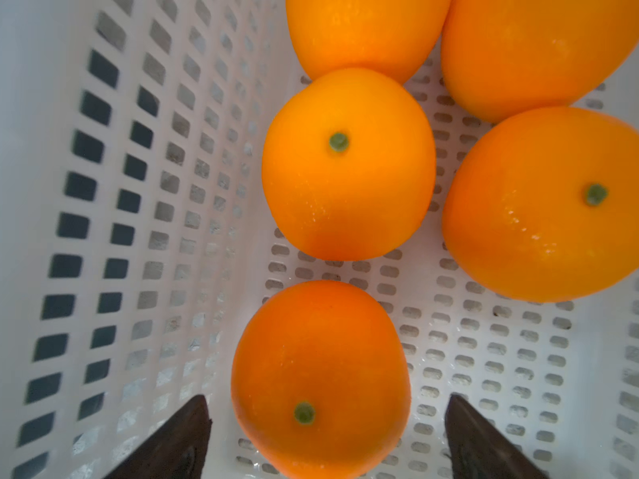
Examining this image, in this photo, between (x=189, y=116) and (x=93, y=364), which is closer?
(x=93, y=364)

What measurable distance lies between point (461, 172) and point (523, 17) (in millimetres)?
53

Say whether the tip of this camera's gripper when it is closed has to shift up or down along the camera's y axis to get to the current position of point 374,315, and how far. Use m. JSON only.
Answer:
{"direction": "up", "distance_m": 0.027}

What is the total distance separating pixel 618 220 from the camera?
0.091 m

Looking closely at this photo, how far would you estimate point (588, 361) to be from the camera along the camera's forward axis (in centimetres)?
13.8

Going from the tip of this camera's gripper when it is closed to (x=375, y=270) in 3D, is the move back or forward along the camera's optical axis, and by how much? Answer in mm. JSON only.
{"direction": "forward", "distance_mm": 56}

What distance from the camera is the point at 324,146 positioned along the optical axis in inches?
3.76

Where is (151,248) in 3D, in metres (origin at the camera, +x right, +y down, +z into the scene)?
(-0.062, 0.003, 0.100)

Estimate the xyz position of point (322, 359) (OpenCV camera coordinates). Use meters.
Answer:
(0.001, 0.038, 0.091)

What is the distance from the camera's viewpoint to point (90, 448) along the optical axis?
3.37 inches

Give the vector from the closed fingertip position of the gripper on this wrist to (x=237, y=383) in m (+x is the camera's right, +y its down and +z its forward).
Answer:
(-0.033, -0.005, 0.007)

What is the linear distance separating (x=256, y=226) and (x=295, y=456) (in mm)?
103

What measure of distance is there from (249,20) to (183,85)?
0.055 metres

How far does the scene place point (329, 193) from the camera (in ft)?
0.318

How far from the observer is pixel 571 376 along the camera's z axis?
0.457ft

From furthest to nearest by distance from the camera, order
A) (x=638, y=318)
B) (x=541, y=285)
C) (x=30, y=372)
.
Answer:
(x=638, y=318)
(x=541, y=285)
(x=30, y=372)

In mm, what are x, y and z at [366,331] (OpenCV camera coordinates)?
(17, 32, 98)

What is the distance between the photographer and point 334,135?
9.4cm

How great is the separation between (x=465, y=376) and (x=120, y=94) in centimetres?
18.8

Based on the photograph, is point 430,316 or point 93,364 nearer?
point 93,364

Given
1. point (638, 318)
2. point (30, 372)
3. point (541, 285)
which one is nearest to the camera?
point (30, 372)

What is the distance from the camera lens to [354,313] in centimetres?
10.1

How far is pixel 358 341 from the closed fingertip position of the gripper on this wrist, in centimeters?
2.5

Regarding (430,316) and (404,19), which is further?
(430,316)

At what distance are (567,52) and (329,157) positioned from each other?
0.312ft

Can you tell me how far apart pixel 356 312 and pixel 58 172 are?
96 mm

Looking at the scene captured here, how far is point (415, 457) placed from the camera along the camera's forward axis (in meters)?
0.142
